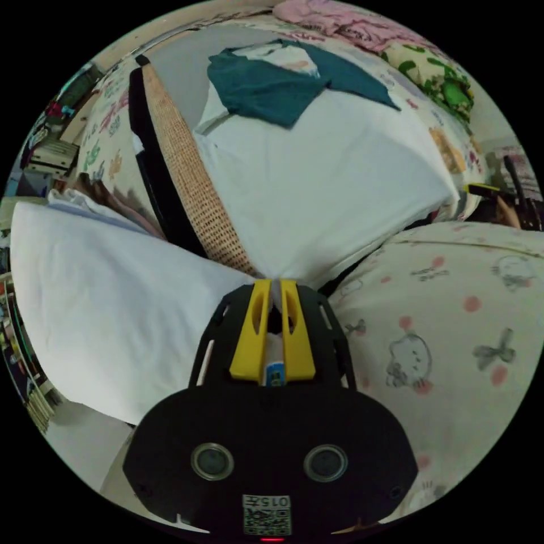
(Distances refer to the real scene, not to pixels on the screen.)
the spot at pixel (331, 148) to the spot at pixel (383, 208) dist: 179 millimeters.
the spot at pixel (163, 153) to the spot at pixel (367, 154) dist: 502 millimeters.
the spot at pixel (389, 215) to the spot at pixel (349, 194) dist: 114 millimeters.
the spot at pixel (349, 194) camera distance: 290 millimeters.
depth at the spot at pixel (383, 208): 295 millimeters.
the spot at pixel (163, 153) depth from viewpoint: 267 millimeters.
depth of the spot at pixel (351, 203): 292 millimeters.
